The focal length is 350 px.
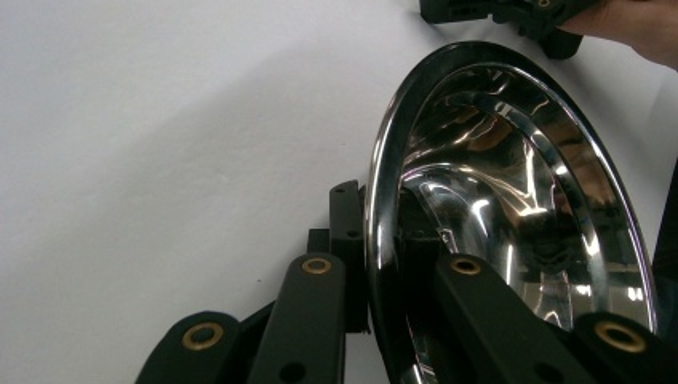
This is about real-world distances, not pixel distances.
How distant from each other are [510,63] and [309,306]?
5.00 inches

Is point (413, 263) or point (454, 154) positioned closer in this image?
point (413, 263)

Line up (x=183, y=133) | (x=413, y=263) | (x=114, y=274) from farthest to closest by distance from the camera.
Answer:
1. (x=183, y=133)
2. (x=114, y=274)
3. (x=413, y=263)

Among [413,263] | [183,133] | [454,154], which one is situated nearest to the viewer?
[413,263]

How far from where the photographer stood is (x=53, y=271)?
0.353ft

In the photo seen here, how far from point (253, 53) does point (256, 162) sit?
5.2cm

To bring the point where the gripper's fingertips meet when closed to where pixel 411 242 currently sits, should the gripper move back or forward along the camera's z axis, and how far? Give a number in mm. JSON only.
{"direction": "back", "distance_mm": 37}

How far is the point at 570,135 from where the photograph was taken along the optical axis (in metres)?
0.166

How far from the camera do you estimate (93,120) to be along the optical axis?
122mm

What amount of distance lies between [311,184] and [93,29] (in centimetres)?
10.2

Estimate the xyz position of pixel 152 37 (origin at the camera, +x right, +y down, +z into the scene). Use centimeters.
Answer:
(-7.5, -6.2, 13.9)

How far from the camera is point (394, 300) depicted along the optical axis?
0.248ft

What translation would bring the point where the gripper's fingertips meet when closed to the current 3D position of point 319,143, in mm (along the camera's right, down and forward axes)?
(-19, -30, 49)

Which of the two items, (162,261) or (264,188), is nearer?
(162,261)

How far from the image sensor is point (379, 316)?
7.4 cm

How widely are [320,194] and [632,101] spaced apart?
34.0cm

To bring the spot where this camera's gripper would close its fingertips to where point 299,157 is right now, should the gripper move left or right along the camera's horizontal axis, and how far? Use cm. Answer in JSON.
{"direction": "left", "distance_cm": 2.7}

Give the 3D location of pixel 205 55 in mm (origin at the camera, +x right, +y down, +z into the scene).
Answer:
(-57, -58, 147)

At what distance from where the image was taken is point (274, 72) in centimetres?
16.1

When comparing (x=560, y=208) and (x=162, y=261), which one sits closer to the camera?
(x=162, y=261)

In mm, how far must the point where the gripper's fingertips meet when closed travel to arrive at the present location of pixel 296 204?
46

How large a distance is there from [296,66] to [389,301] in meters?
0.128

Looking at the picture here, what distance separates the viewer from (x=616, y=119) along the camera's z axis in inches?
11.85

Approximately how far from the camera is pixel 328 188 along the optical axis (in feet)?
0.522

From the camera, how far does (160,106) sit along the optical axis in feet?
0.439

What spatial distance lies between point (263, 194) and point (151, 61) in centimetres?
6.8

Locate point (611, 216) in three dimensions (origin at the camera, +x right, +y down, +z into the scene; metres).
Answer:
(0.128, 0.012, 0.162)
